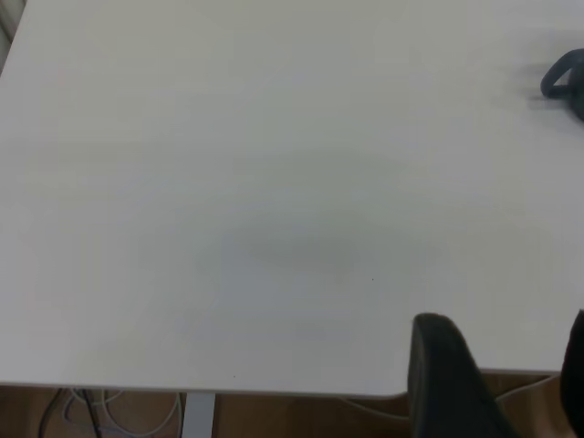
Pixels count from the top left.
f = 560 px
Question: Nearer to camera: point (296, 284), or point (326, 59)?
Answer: Point (296, 284)

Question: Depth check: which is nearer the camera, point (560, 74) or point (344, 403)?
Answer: Point (560, 74)

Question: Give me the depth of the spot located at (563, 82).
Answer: Approx. 566 millimetres

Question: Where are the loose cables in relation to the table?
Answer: On the floor, below the table

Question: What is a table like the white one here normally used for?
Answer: Putting things on or working at

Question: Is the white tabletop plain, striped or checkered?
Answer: Plain

